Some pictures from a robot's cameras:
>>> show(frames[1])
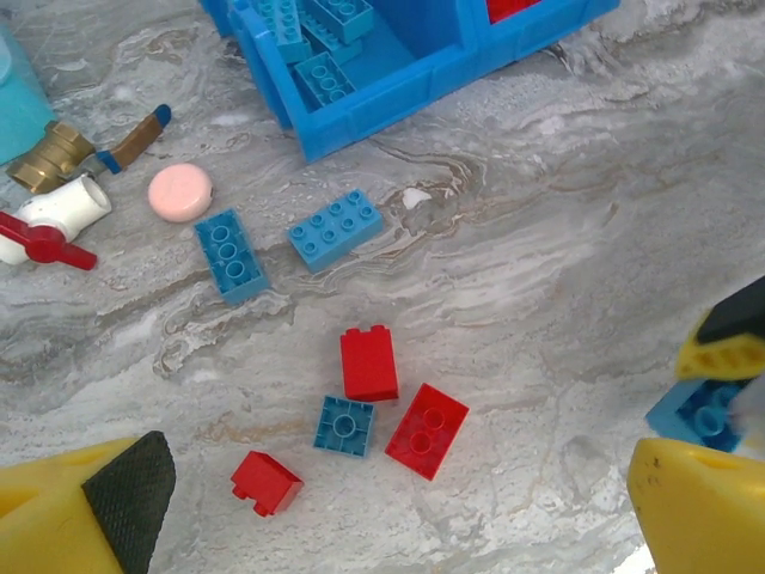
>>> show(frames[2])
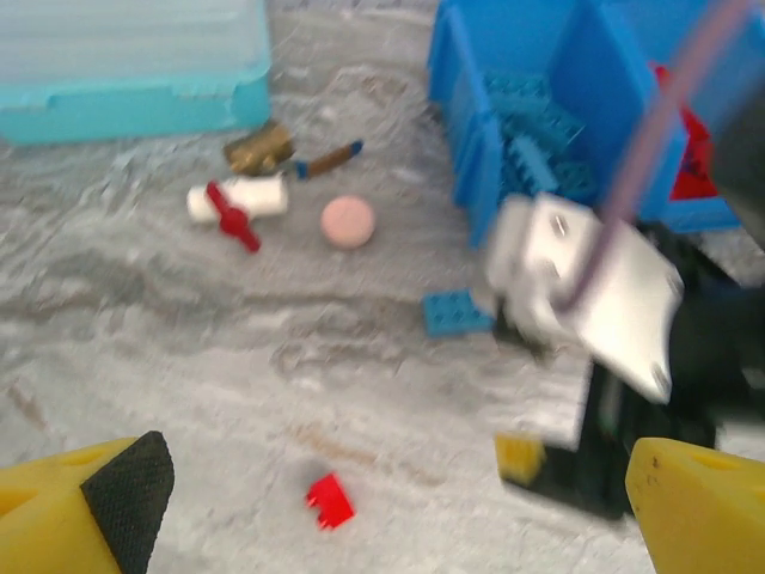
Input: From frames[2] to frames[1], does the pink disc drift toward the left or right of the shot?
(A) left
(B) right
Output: A
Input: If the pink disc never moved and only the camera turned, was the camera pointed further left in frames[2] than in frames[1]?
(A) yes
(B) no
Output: A
